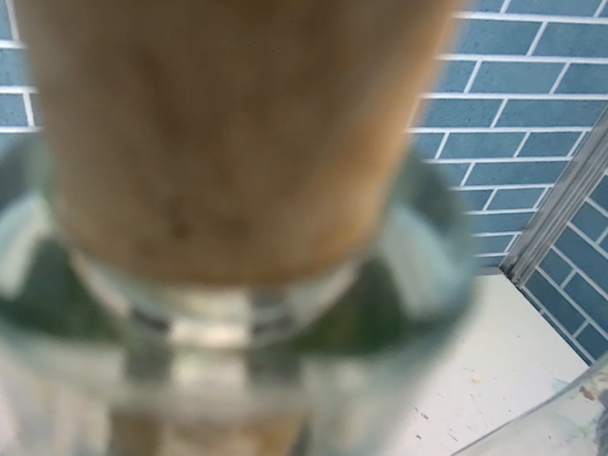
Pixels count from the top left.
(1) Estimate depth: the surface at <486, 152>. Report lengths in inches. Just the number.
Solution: 28.2
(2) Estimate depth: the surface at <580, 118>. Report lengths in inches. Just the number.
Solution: 28.8
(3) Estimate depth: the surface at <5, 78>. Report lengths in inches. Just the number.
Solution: 16.5
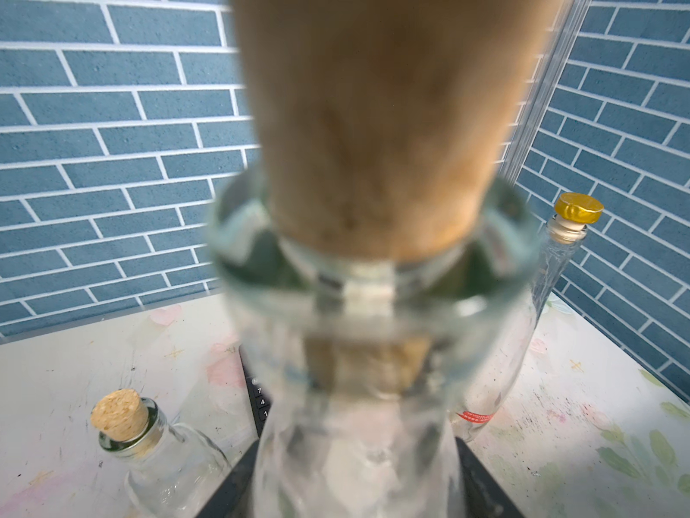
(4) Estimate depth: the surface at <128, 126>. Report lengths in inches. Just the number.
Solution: 16.9
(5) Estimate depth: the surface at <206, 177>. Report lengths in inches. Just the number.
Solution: 19.6
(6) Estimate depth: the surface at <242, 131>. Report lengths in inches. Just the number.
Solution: 18.8
